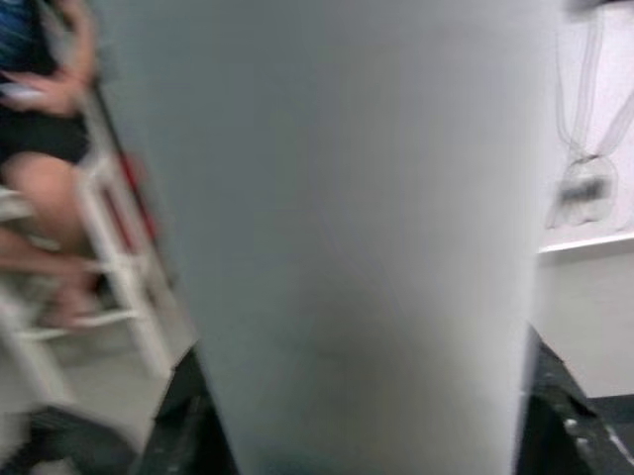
**Question:** Give the depth of point (549, 369) relative to the camera. Give it in centimetres.
**Answer:** 6.8

**Question:** More than 2 centimetres between the camera and the leg at (338, 238)?
**Answer:** yes

**Question:** Give me the depth of point (259, 152). Give it in centimetres.
**Answer:** 4.5

**Question:** Please compute the straight-line distance between point (549, 369) and the leg at (338, 238). Give it in centimetres.
**Answer:** 4.8

**Question:** Range to point (216, 426) in centimetres?
**Answer:** 6.5

